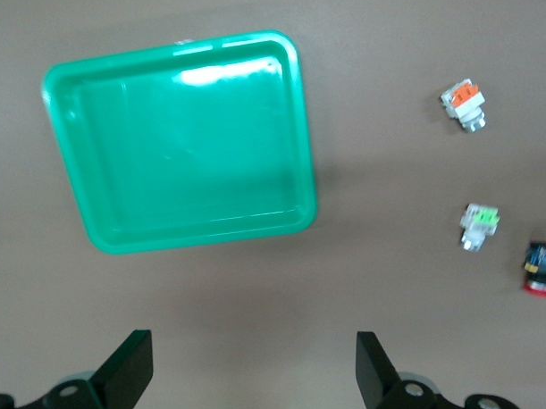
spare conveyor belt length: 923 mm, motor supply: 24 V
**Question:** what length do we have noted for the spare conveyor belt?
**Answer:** The spare conveyor belt is noted as 923 mm long.

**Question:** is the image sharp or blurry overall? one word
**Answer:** Sharp

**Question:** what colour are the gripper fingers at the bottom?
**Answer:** The gripper fingers are black.

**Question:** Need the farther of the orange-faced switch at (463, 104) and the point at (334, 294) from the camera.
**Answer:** the point at (334, 294)

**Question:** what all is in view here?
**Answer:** A tray, two small white pieces with coloured parts, a dark item at the right edge and two black gripper fingers on a plain surface.

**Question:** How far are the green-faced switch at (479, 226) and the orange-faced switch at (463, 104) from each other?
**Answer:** ~168 mm

